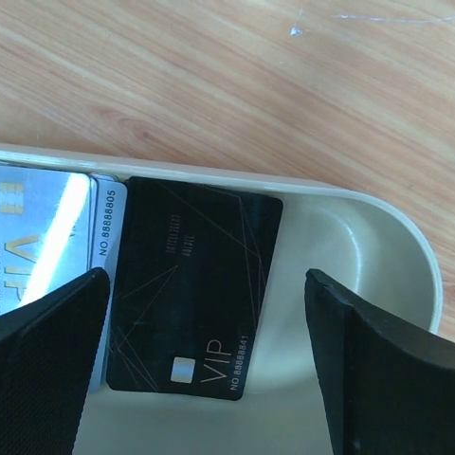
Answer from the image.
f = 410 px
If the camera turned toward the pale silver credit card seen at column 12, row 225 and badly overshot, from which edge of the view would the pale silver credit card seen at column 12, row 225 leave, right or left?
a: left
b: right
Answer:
b
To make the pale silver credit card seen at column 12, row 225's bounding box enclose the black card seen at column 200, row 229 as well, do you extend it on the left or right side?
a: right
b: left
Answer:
a
